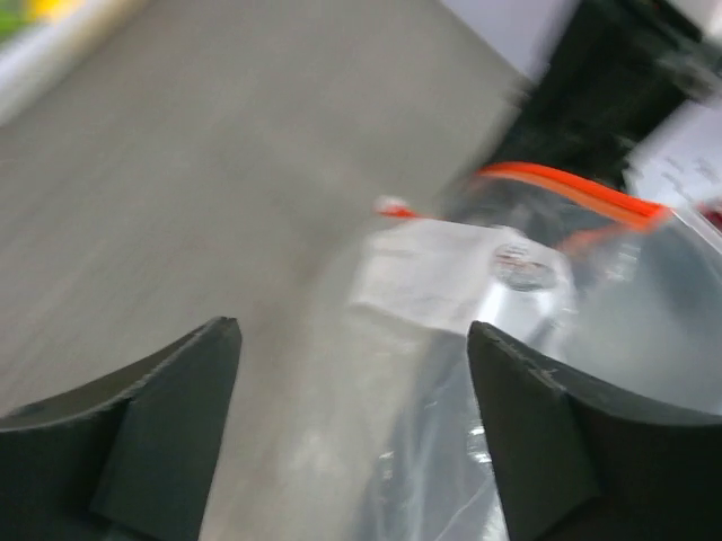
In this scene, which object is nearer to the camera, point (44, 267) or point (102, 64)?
point (44, 267)

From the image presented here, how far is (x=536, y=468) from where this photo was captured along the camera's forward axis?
0.310ft

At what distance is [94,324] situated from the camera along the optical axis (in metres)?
0.375

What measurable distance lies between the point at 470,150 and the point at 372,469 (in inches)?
16.79

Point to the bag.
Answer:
(530,339)

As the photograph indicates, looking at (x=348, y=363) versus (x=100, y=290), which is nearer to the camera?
(x=100, y=290)

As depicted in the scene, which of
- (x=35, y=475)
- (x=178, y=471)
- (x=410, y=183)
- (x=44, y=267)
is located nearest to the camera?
(x=35, y=475)

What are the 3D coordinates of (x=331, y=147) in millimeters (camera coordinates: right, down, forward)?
(-36, -148, 519)

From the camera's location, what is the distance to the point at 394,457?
1.479 feet

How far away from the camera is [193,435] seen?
109 mm

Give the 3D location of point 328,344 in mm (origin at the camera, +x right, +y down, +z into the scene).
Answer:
(-34, 73, 454)

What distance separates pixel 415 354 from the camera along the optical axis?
19.39 inches

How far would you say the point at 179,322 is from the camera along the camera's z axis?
403 millimetres

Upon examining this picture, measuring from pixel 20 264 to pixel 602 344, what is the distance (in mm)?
671

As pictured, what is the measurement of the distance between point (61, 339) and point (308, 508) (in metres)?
0.260

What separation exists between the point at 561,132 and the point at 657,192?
0.684m

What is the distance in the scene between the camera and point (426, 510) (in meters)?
0.446

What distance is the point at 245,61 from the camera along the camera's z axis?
1.649 feet
